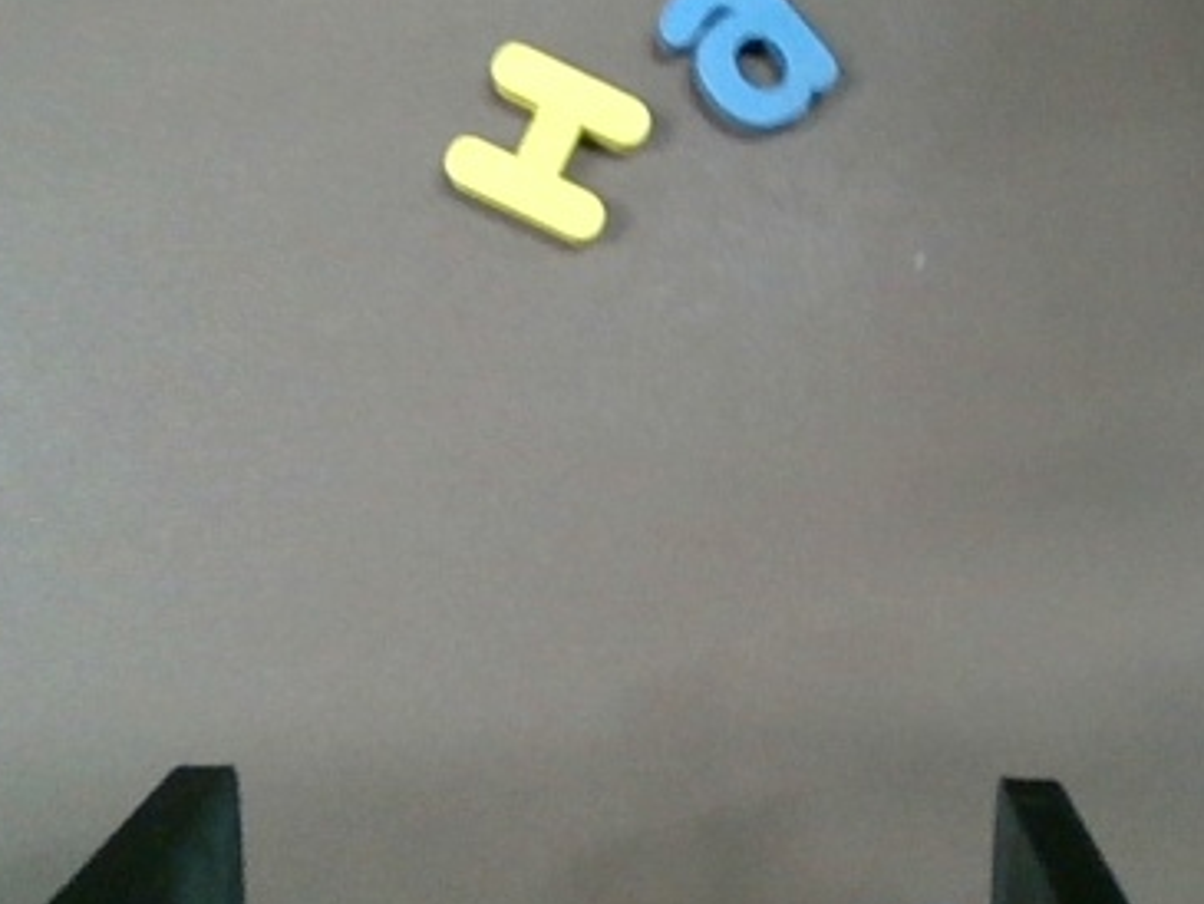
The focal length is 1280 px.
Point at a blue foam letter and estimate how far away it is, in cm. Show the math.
Pixel: (730, 11)
Edge pixels: (703, 91), (789, 5)
Size in pixels = √((789 − 703)² + (91 − 5)²) = 122 px
Actual size ≈ 2.4 cm
Depth = focal length × actual size / size in pixels = 1280 × 2.4 / 122 = 25.2 cm
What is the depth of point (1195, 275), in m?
0.262
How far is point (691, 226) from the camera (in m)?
0.253
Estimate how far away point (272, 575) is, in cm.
24.0
